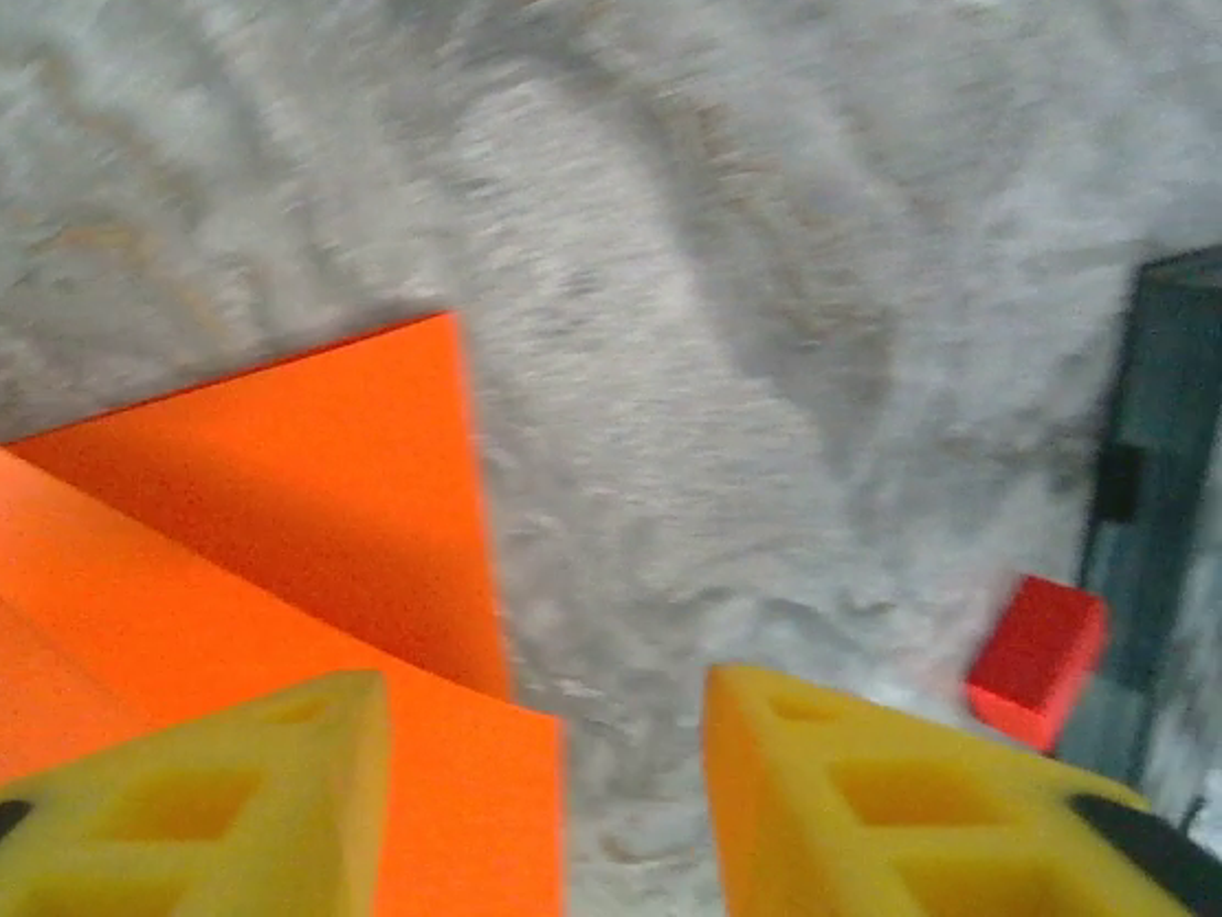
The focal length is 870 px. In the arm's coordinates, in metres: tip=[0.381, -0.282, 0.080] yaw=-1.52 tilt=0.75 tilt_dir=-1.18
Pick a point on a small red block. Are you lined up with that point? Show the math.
Small red block: at (1038, 658)
Going straight down, the gripper lands at: (294, 549)
Offset right in the picture ≈ 0.298 m
Offset up in the picture ≈ -0.122 m
Picture right, in the arm's axes = (cos(yaw), sin(yaw)) = (cos(-1.52), sin(-1.52)) = (0.051, -0.999)
Picture up, in the arm's axes = (-sin(yaw), cos(yaw)) = (0.999, 0.051)
Move = offset right × picture right + offset up × picture up = 0.298 × (0.051, -0.999) + (-0.122) × (0.999, 0.051) = (-0.107, -0.304) m
Goal = tip + move = (0.381, -0.282) + (-0.107, -0.304) = (0.274, -0.586) m
Distance to move = √((-0.107)² + (-0.304)²) = 0.322 m
Lined up (within 0.02 m)? 0.322 ≥ 0.02, so no
